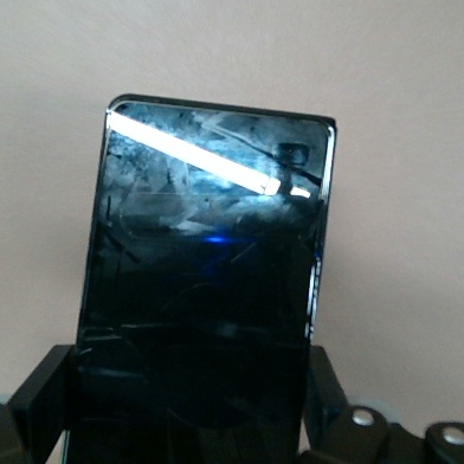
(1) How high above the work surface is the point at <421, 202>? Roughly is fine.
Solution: Measured up from the work surface, the point at <421, 202> is at 0 centimetres.
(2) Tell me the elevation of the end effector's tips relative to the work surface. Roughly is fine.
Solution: The fingertips are 6 centimetres off the work surface.
